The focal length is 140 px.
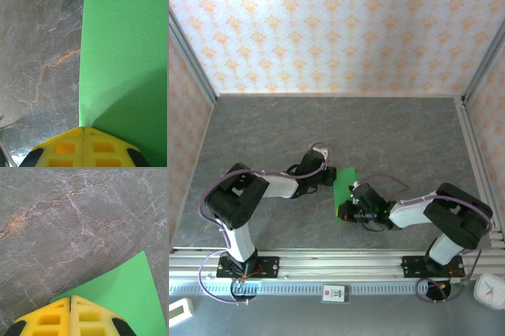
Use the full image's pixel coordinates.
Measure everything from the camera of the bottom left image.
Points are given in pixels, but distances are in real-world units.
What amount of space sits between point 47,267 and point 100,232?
0.230ft

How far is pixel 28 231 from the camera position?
11.0 centimetres

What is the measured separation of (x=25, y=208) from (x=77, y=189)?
0.06 metres

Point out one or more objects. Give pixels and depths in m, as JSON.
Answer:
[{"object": "sheet", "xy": [124, 297], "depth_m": 0.117}]

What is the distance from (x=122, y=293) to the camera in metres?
0.12

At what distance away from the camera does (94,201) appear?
156 mm

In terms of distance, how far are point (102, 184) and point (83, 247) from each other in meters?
0.09

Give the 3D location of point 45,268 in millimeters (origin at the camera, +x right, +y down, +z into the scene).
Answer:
(-31, 13, 109)

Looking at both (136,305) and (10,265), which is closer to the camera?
(10,265)

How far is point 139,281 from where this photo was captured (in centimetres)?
13.1

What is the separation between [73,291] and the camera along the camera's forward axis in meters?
0.11

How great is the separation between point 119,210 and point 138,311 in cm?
11.6

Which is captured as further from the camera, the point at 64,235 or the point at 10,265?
the point at 64,235

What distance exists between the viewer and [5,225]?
10.2cm

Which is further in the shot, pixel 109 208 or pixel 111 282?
pixel 109 208

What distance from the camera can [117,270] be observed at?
0.427 ft

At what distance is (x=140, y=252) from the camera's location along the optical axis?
0.17m

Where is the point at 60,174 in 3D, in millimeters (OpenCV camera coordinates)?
(-24, -83, 143)
